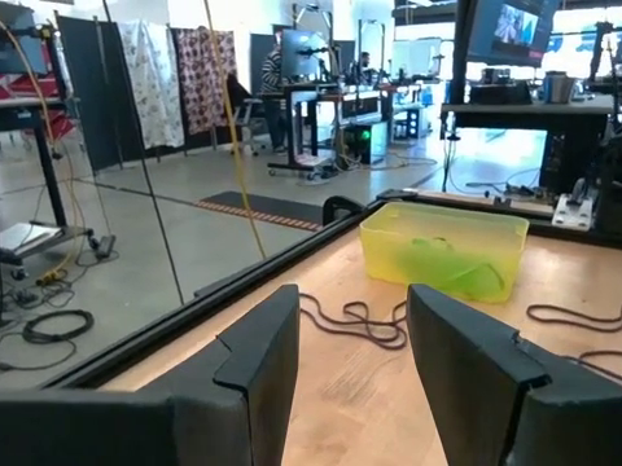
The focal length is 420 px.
left/right distance from the fingertips to the shallow yellow plastic basket at (445, 247)
Options: right by 0.134 m | left by 0.134 m

right by 0.134 m

Along the approach direction, how far is the shallow yellow plastic basket at (445, 247) past the fingertips?
Options: 0.339 m | 0.101 m | 0.185 m | 0.055 m

0.339 m

